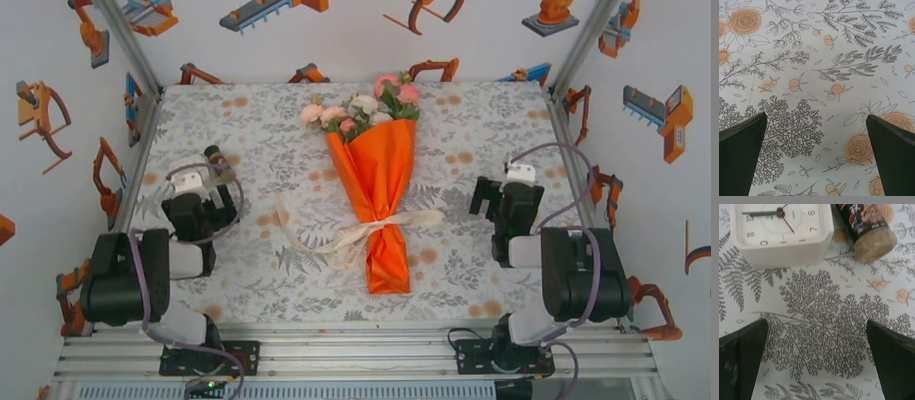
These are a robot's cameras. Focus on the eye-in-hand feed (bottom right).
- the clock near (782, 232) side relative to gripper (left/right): left
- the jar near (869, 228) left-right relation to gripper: right
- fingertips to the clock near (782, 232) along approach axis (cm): 5.8
